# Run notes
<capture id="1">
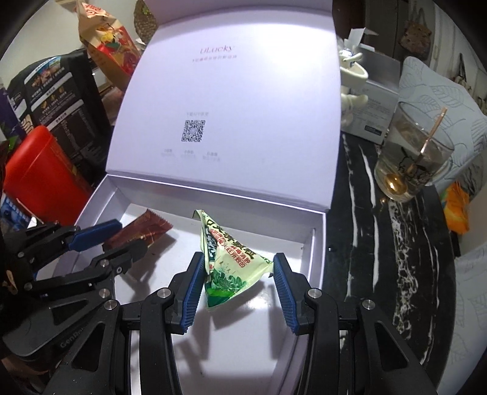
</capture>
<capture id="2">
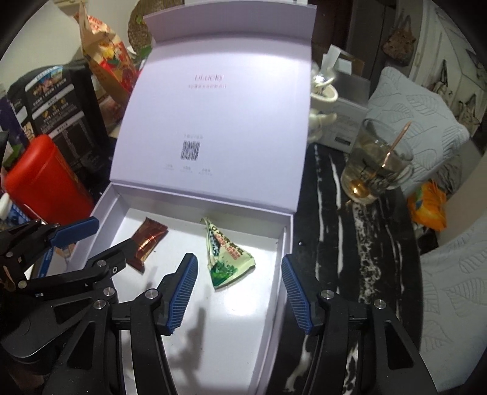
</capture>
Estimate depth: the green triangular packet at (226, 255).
I'd say 182 mm.
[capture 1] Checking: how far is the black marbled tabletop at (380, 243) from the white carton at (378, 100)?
Around 206 mm, point to point.
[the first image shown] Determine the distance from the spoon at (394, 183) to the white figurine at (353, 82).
They're about 127 mm apart.
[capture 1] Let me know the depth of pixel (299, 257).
157 mm or so.
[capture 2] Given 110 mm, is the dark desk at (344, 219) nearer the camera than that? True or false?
false
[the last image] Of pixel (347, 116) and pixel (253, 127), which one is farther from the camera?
That would be pixel (347, 116).
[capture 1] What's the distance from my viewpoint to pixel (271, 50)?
Depth: 117 mm.
